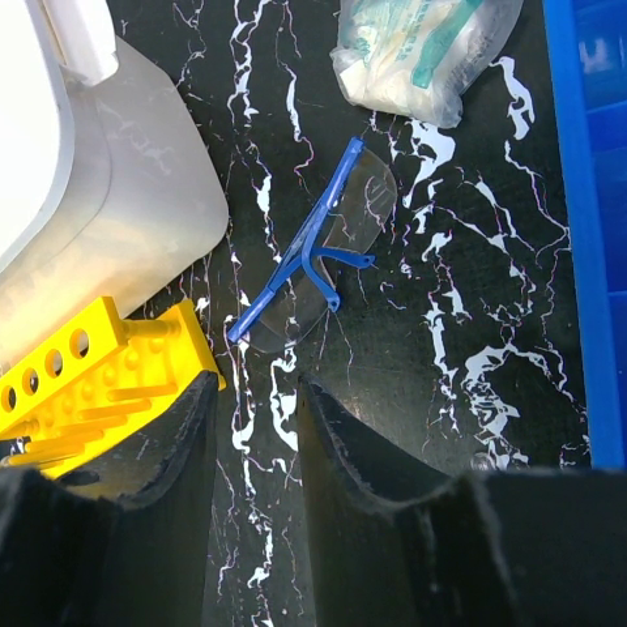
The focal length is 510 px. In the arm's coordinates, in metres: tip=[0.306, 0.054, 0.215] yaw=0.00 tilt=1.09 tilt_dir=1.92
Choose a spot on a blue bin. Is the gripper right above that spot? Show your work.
Blue bin: pixel (613, 48)
Where the gripper would land: (438, 380)
Error right in the image ≈ 0.103 m
Error up in the image ≈ 0.175 m
Image right, in the arm's axes = (cos(yaw), sin(yaw)) = (cos(0.00), sin(0.00)) = (1.000, 0.000)
Image up, in the arm's axes = (-sin(yaw), cos(yaw)) = (0.000, 1.000)
Move = error right · image right + error up · image up = 0.103 · (1.000, 0.000) + 0.175 · (0.000, 1.000) = (0.103, 0.175) m
New position = tip + move = (0.306, 0.054) + (0.103, 0.175) = (0.409, 0.229) m
Length of the move = √(0.103² + 0.175²) = 0.203 m
Lined up (within 0.02 m)? 0.203 ≥ 0.02, so no
